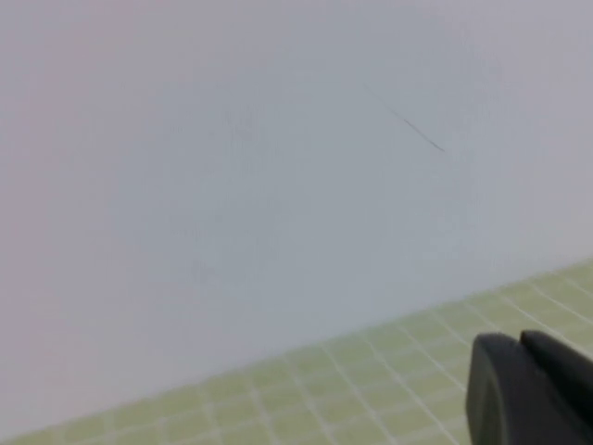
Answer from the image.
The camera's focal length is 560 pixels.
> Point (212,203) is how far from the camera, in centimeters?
48.6 centimeters
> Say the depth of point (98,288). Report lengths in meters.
0.483 meters
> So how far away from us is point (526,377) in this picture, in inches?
3.6 inches
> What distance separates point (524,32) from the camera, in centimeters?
51.7 centimeters
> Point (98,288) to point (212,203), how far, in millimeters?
121 millimeters
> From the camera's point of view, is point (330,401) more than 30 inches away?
No
